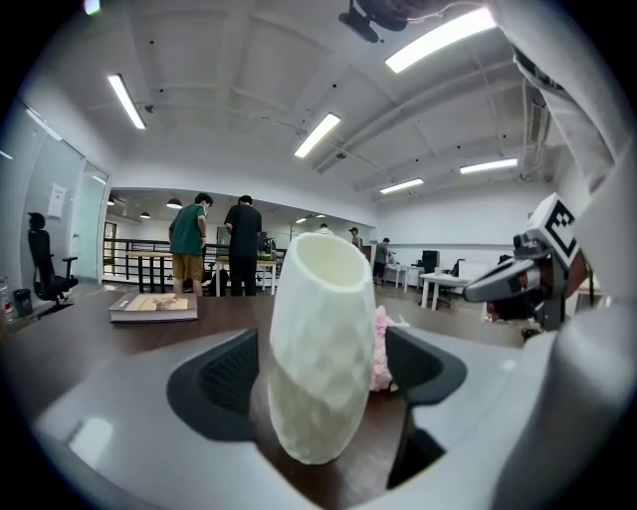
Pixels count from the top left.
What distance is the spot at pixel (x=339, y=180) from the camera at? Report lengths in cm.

About 435.8 cm.

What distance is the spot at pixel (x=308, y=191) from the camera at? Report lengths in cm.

About 382.5 cm.

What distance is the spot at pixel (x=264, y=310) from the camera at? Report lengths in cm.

About 43.7 cm.

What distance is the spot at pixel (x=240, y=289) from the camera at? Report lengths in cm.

About 186.8 cm.

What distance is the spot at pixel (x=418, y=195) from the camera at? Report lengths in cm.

About 407.4 cm.

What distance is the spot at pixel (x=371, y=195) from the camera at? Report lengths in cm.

About 512.2 cm.

